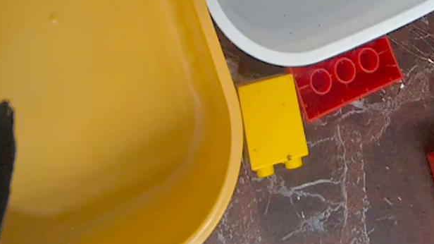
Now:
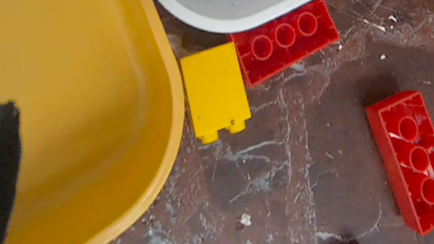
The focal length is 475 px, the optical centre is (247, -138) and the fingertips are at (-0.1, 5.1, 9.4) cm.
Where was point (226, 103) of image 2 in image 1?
[283, 137]
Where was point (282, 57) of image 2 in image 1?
[342, 93]
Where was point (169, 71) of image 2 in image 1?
[227, 98]
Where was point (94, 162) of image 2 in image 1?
[149, 184]
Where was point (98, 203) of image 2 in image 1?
[154, 227]
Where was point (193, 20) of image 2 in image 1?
[250, 47]
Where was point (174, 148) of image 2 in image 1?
[232, 180]
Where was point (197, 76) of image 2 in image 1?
[255, 106]
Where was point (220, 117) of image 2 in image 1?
[277, 151]
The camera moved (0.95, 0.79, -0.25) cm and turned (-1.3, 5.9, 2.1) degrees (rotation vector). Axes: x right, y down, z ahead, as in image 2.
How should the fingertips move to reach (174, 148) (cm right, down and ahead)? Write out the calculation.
Match in image 1: (232, 180)
Lens distortion: small
Without the rotation = (232, 180) rotated by (1.3, -5.9, -2.1) degrees = (195, 168)
Parallax in x = 195 − 174 = 21 px
Pixels from centre = 195 − 247 = -52 px
Depth = (focal length × move right − pixels from centre × move ahead) ÷ parallax = (475 × 0.95 − (-52) × (-0.25)) ÷ 21 = (451.25 − 13) ÷ 21 = 438.25 ÷ 21 = 20.9 cm
Right of the camera ≈ -3.2 cm
Down from the camera ≈ 11.8 cm
From the fingertips = (right, down, depth) − fingertips = (-3.2, 11.8, 20.9) − (-0.1, 5.1, 9.4) = (-3.1, 6.7, 11.5) cm
Is that point where the fingertips would close? no
